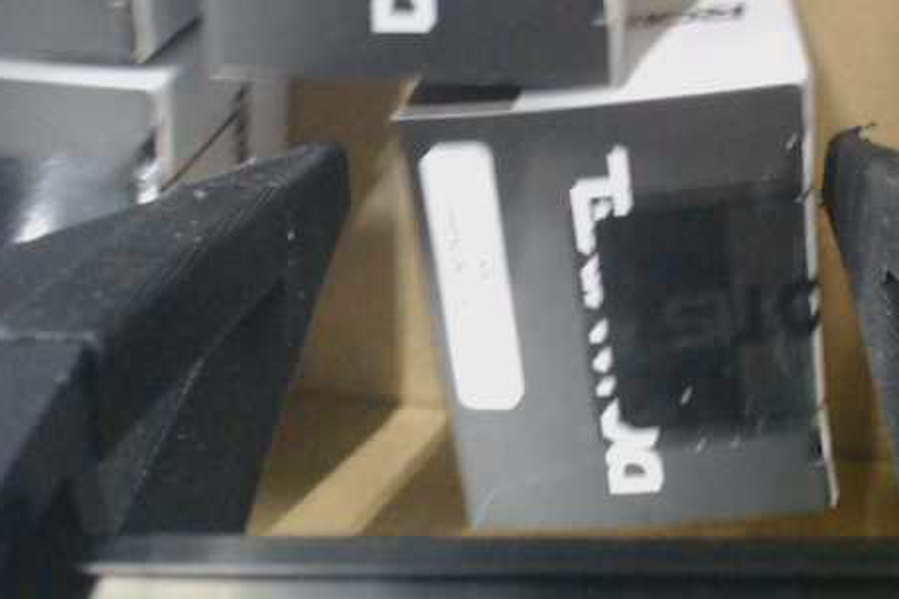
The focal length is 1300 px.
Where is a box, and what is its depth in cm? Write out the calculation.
Position in the image: (620, 233)
Opposite edges: (432, 289), (812, 233)
Span in pixels = √((812 − 432)² + (289 − 233)²) = 384 px
True span ≈ 4.7 cm
Depth = focal length × true span ÷ span in pixels = 1300 × 4.7 ÷ 384 = 15.9 cm
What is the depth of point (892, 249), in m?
0.132
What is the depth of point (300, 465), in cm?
21.5
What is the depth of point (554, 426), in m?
0.168
